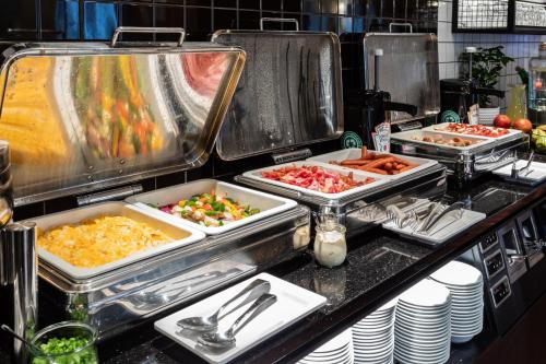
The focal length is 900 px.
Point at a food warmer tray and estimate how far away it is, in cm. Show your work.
Pixel: (171, 273)
Endpoints: (40, 317), (309, 232)
Size in pixels = √((309 - 40)² + (317 - 232)²) = 282 px
Actual size ≈ 53.8 cm
Distance = focal length × actual size / size in pixels = 900 × 53.8 / 282 = 171.7 cm
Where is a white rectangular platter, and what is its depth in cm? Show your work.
Pixel: (113, 211)
Endpoints: (38, 248), (202, 233)
Size in pixels = √((202 - 38)² + (248 - 233)²) = 165 px
Actual size ≈ 35.3 cm
Distance = focal length × actual size / size in pixels = 900 × 35.3 / 165 = 192.5 cm
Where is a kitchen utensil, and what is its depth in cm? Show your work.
Pixel: (221, 312)
Endpoints: (185, 328), (269, 282)
Size in pixels = √((269 - 185)² + (328 - 282)²) = 96 px
Actual size ≈ 17.9 cm
Distance = focal length × actual size / size in pixels = 900 × 17.9 / 96 = 167.8 cm
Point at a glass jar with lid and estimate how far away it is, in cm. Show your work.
Pixel: (330, 243)
Endpoints: (329, 218), (331, 267)
Size in pixels = √((331 - 329)² + (267 - 218)²) = 49 px
Actual size ≈ 10.8 cm
Distance = focal length × actual size / size in pixels = 900 × 10.8 / 49 = 198.4 cm
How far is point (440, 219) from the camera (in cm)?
223.6
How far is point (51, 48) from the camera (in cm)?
173.9
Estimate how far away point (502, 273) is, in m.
2.394
